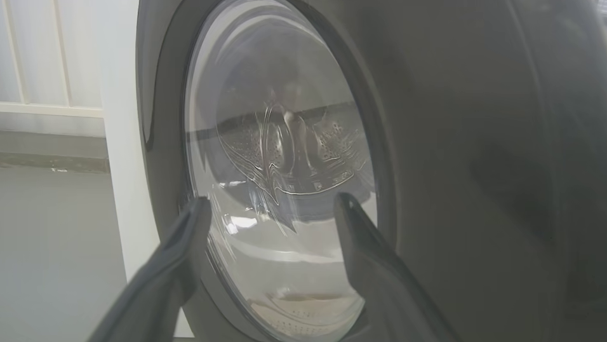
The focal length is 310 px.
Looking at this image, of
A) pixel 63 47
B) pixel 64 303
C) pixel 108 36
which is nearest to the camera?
pixel 108 36

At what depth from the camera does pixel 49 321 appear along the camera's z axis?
624 millimetres

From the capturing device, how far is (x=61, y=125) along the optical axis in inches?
55.43

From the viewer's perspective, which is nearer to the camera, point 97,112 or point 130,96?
point 130,96

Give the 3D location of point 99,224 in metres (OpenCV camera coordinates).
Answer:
(-0.664, 0.174, 0.968)

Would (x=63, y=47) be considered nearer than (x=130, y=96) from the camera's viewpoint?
No

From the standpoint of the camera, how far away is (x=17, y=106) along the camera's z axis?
1.243 metres

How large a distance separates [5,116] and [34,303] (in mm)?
1210

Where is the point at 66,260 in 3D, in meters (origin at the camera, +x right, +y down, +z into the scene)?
(-0.642, 0.246, 0.797)

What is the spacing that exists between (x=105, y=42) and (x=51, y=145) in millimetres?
1305

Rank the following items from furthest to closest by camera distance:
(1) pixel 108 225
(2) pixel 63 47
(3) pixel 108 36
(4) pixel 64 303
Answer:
(2) pixel 63 47
(1) pixel 108 225
(4) pixel 64 303
(3) pixel 108 36

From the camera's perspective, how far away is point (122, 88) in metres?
0.416

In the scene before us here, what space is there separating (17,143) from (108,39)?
4.570ft

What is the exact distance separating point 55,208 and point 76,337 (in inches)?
24.27

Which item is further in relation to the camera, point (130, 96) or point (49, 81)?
point (49, 81)

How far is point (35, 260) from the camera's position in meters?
0.781

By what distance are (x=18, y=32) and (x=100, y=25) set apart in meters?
1.220

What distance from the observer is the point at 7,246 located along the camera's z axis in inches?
31.96

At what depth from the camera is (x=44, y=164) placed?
127.0 centimetres

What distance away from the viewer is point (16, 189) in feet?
3.569

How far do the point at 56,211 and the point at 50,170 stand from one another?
15.96 inches

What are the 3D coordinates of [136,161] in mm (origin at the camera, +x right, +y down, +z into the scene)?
(-252, -14, 456)

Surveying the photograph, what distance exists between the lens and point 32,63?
1.195 m
